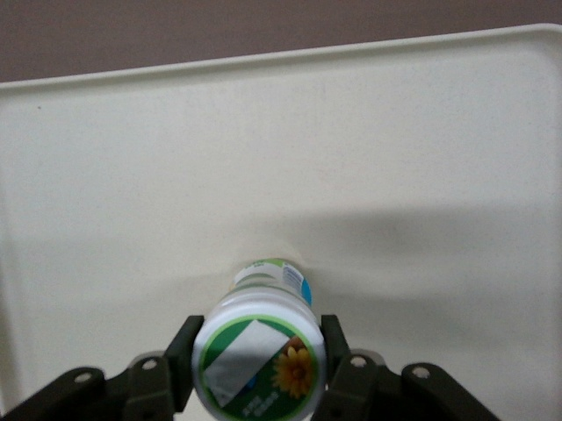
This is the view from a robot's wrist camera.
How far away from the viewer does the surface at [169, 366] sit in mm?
approx. 110 mm
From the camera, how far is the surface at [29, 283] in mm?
approx. 237 mm
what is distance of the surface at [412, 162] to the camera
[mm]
approx. 208 mm
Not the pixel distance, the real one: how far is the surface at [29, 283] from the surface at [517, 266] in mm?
approx. 328 mm
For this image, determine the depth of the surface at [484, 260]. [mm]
approx. 212 mm
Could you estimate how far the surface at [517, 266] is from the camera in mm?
approx. 211 mm
